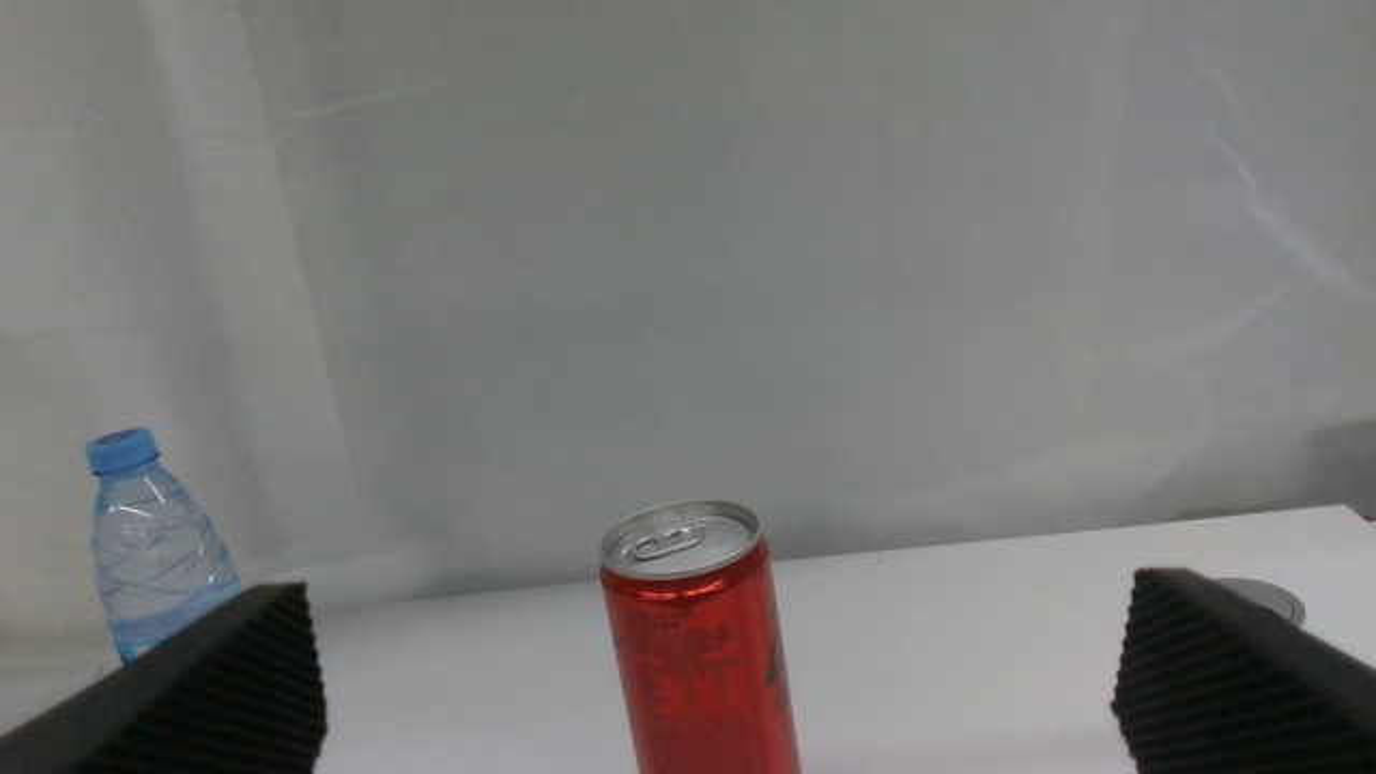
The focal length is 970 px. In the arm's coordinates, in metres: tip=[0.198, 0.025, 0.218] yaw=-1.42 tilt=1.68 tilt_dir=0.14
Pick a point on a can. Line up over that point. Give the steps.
Can: at (684, 551)
Where the gripper would land: below the image
Error right in the image: about -0.017 m
Error up in the image: about 0.177 m
Image right, in the arm's axes = (cos(yaw), sin(yaw)) = (cos(-1.42), sin(-1.42)) = (0.150, -0.989)
Image up, in the arm's axes = (-sin(yaw), cos(yaw)) = (0.989, 0.150)
Move = error right * image right + error up * image up = -0.017 * (0.150, -0.989) + 0.177 * (0.989, 0.150) = (0.173, 0.043) m
Target = tip + move = (0.198, 0.025) + (0.173, 0.043) = (0.371, 0.068) m
Distance to move = sqrt(0.173^2 + 0.043^2) = 0.178 m
Lined up before the move (within 0.02 m)? 0.178 >= 0.02, so no
